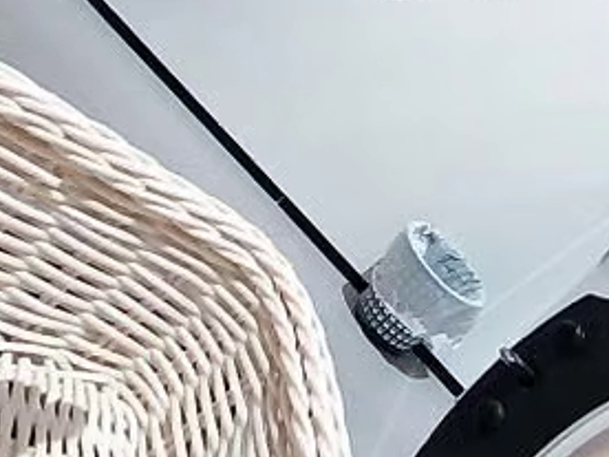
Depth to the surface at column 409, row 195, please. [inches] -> It's about 57.3 inches away.
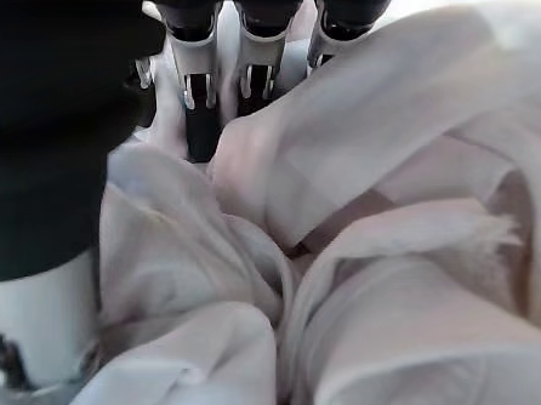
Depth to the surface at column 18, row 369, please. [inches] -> It's about 2.7 inches away.
